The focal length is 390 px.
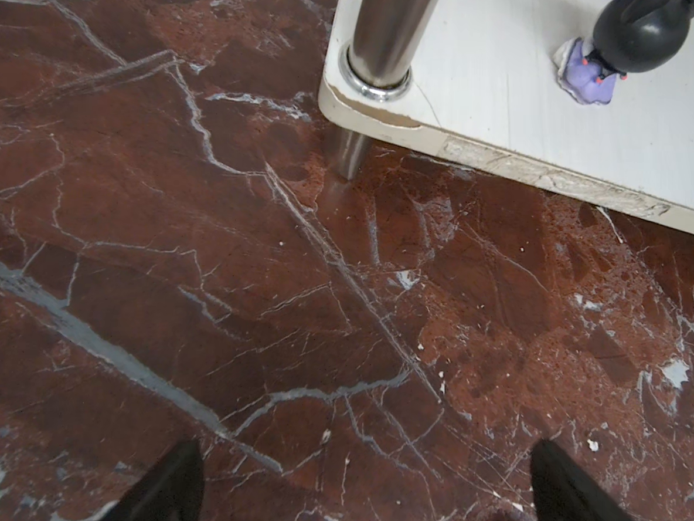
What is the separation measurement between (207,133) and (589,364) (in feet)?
0.77

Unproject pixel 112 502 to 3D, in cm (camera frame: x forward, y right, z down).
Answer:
(15.1, -8.3, 8.0)

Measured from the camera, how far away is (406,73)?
0.16m

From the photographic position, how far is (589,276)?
23.2cm

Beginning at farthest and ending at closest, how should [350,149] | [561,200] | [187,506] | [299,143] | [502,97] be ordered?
[561,200]
[299,143]
[350,149]
[502,97]
[187,506]

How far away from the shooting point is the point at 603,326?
223mm

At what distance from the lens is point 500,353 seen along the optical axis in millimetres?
203

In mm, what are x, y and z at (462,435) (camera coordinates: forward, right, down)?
(185, 55, 76)

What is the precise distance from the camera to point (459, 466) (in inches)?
7.12

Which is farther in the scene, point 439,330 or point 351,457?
point 439,330

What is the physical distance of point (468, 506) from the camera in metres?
0.18

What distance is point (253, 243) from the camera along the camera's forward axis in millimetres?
192

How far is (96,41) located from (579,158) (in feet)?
0.80

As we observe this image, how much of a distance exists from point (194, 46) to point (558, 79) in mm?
193

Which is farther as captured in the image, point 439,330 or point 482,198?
point 482,198

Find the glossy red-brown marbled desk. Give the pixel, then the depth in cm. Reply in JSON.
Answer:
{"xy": [480, 280], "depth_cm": 21.4}

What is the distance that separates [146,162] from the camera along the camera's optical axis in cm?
19.2

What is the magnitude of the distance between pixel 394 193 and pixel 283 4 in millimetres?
136
